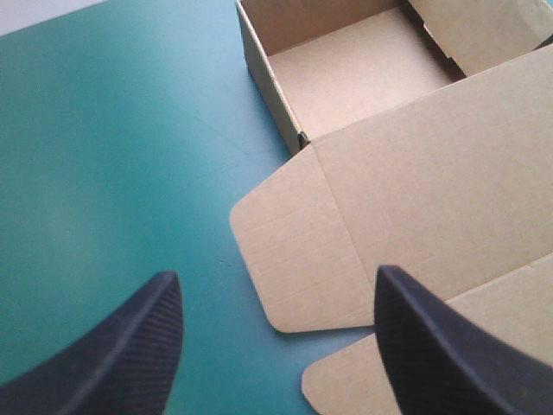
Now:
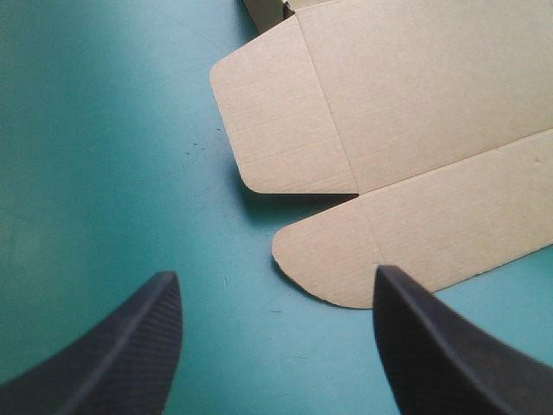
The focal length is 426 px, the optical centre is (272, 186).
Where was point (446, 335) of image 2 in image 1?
on the gripper
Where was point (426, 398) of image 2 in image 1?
on the gripper
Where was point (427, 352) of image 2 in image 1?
on the gripper
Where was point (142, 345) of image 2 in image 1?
on the gripper
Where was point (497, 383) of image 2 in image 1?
on the gripper
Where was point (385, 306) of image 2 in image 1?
on the gripper
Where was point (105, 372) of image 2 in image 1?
on the gripper
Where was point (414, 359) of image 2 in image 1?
on the gripper
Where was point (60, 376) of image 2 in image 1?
on the gripper
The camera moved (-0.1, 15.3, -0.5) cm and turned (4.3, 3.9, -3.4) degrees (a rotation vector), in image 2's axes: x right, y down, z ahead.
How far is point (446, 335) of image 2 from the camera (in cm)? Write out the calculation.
Same point in image 1: it moves with the camera, so can't triangulate
Depth ~ 8.1 cm
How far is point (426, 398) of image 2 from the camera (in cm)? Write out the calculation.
Same point in image 1: it moves with the camera, so can't triangulate
Depth ~ 8.5 cm
